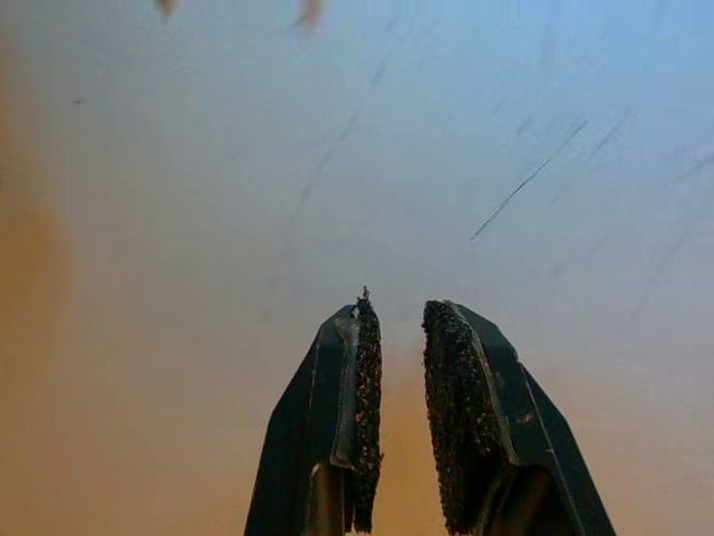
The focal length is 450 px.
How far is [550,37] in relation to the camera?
0.114m

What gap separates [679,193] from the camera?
0.376ft

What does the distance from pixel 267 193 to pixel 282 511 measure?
0.100 m

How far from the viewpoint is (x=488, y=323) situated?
90 mm

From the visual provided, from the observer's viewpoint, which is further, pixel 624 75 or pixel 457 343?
pixel 624 75

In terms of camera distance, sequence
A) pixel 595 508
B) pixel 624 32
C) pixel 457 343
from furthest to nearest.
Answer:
pixel 624 32, pixel 457 343, pixel 595 508

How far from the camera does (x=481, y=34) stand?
0.386ft

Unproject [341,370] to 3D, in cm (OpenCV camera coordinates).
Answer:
(-0.3, 1.9, 7.8)

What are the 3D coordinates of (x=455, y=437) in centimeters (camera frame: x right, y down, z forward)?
(1.8, 3.1, 8.1)

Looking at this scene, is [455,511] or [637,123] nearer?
[455,511]

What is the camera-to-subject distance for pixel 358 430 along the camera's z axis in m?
0.070

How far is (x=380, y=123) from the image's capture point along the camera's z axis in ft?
0.431

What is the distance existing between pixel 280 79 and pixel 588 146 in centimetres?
8.9

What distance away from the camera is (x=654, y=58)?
0.366 feet

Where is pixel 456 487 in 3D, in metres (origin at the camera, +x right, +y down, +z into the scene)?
(0.017, 0.039, 0.078)

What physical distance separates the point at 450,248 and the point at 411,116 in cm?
3.9

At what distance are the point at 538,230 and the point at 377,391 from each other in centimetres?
6.9

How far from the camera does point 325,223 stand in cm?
14.0

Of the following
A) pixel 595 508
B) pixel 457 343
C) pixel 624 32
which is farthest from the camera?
pixel 624 32

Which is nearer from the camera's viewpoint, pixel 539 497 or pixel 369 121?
pixel 539 497

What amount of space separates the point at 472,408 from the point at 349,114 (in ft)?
0.302

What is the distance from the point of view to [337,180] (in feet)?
0.454

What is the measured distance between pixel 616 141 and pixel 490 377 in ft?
0.257
